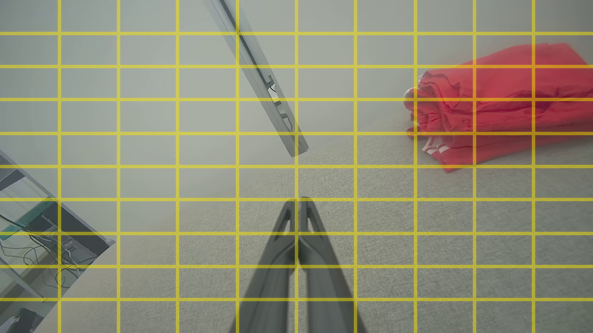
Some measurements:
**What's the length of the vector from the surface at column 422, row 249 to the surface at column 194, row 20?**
About 0.613 m, straight-line.

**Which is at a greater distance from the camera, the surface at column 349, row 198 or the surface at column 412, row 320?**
Looks like the surface at column 349, row 198.

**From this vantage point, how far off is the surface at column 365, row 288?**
0.177 m.

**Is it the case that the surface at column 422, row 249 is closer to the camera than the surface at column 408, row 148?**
yes

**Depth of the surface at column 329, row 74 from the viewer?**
Maybe 0.543 m.

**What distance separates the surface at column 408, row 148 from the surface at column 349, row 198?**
I'd say 0.107 m.

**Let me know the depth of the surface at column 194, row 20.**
It's roughly 0.508 m from the lens.

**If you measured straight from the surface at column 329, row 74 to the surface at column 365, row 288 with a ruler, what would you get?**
My estimate is 0.484 m.

